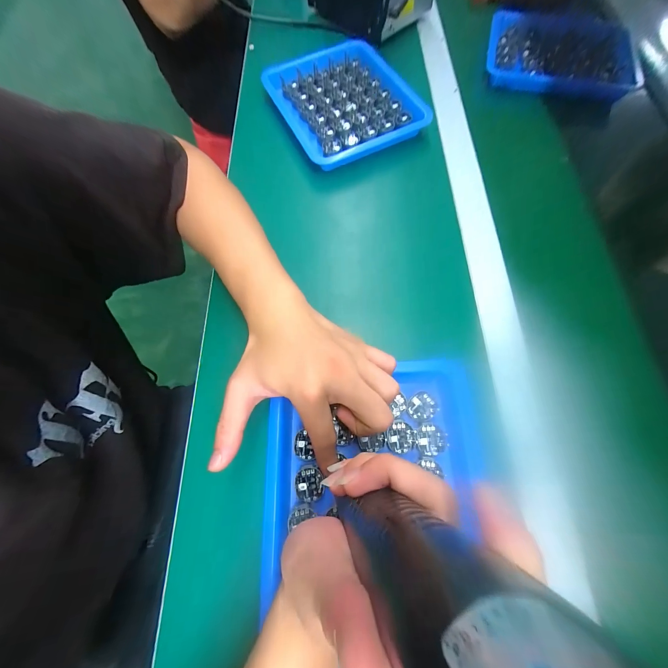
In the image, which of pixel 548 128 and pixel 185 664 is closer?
pixel 185 664

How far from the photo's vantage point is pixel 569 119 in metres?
0.494

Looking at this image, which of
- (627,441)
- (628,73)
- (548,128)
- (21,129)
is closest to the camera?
(21,129)

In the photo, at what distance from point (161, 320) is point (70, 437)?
36.75 inches

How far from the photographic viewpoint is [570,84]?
44.9 cm

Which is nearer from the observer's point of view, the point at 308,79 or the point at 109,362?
the point at 109,362

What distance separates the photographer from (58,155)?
0.176 m

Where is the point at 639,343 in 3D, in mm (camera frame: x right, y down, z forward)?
(835, 26, 774)

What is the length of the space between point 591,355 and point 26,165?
3.795 ft

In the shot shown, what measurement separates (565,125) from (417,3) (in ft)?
1.107

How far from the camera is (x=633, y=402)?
762 millimetres

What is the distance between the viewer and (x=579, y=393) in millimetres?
856

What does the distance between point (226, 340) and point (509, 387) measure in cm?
102.1

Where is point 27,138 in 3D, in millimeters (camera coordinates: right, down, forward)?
(-175, -112, 162)

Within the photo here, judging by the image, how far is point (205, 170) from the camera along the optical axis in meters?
0.298

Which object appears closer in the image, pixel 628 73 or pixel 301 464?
pixel 301 464

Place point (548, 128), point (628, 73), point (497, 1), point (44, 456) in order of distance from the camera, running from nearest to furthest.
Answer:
point (44, 456)
point (628, 73)
point (548, 128)
point (497, 1)

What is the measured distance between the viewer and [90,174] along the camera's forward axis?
193 millimetres

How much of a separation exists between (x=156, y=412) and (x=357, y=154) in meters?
0.410

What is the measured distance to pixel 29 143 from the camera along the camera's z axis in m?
0.162

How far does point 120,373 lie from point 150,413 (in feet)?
0.241

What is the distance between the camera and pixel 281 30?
536mm

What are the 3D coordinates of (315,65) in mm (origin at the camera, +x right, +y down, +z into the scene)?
(-30, -422, 445)
